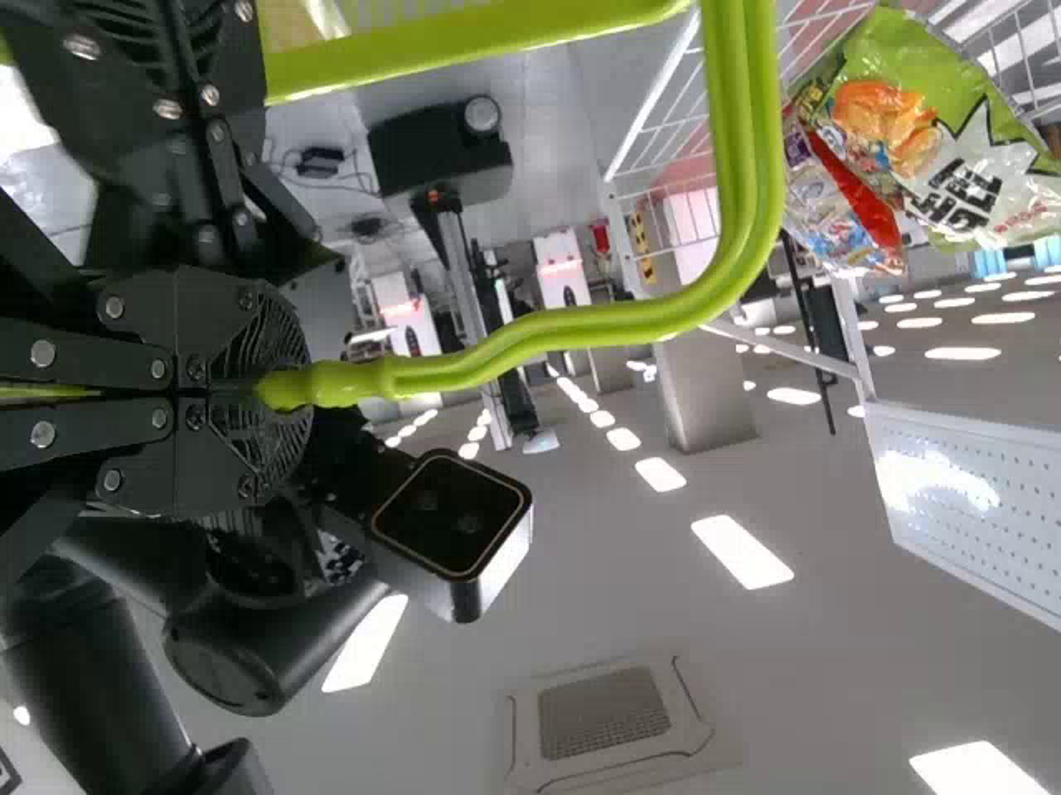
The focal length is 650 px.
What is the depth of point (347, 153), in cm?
295.5
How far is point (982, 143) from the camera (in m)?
0.481
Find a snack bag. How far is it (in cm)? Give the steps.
Location: (912, 115)
Opposite edges: (840, 42), (1035, 238)
Span in pixels = √((1035 − 840)² + (238 − 42)²) = 276 px
Real span ≈ 21.7 cm
Depth = focal length × real span / span in pixels = 650 × 21.7 / 276 = 51.1 cm
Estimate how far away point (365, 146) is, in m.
2.947
